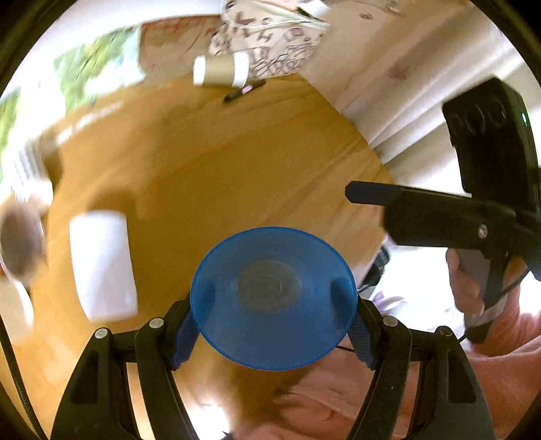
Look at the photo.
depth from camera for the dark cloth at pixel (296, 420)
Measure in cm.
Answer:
No dark cloth in view, so I can't say.
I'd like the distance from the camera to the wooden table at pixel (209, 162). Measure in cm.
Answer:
25.9 cm
